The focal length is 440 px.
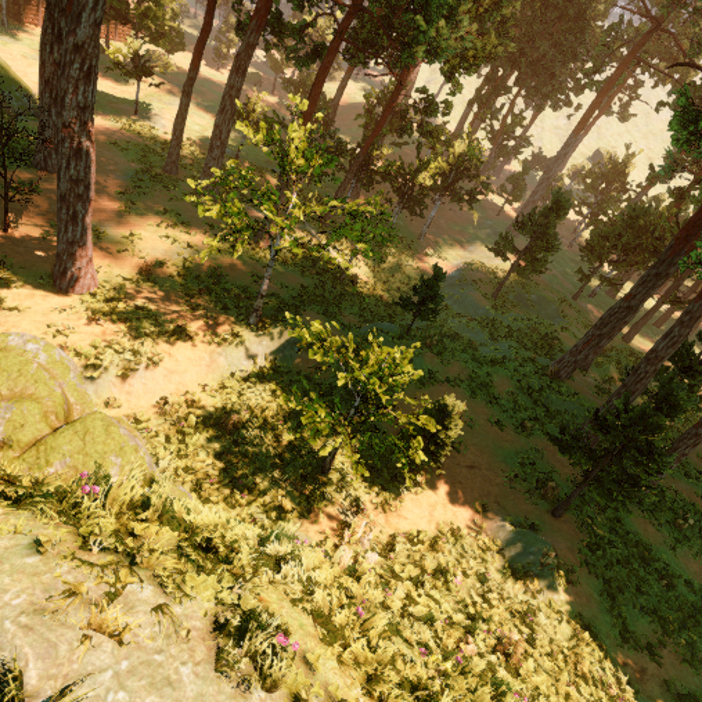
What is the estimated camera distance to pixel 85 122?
42.8 ft

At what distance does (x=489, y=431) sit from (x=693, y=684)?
358 inches

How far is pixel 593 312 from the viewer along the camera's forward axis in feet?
121

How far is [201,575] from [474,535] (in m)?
12.2

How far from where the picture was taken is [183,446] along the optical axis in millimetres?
12931

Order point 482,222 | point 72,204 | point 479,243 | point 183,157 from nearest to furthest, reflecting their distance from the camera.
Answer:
point 72,204, point 183,157, point 479,243, point 482,222

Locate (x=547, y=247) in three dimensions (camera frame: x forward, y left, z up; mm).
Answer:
(30018, -13930, 7336)

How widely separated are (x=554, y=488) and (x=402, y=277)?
70.8ft

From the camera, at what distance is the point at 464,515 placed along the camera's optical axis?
14213 millimetres

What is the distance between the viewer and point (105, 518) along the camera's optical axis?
320cm

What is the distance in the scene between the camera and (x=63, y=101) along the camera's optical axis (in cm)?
1261

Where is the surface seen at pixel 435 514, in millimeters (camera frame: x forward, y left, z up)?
(13915, -2697, -5103)

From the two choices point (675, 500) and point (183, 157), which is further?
point (183, 157)

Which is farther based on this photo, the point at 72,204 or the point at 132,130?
the point at 132,130

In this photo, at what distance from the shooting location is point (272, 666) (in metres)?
2.96

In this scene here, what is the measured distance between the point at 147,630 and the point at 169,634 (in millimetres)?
125

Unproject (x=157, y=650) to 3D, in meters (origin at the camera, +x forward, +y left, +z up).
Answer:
(2.57, 1.04, -1.63)

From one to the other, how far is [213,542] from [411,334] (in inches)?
751

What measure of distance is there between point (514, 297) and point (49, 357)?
32.8 meters

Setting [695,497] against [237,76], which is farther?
[237,76]

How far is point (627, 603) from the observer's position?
13.1m

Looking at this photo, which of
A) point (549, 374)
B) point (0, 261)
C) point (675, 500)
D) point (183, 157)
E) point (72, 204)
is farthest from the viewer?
point (183, 157)

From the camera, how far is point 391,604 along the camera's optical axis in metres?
6.68
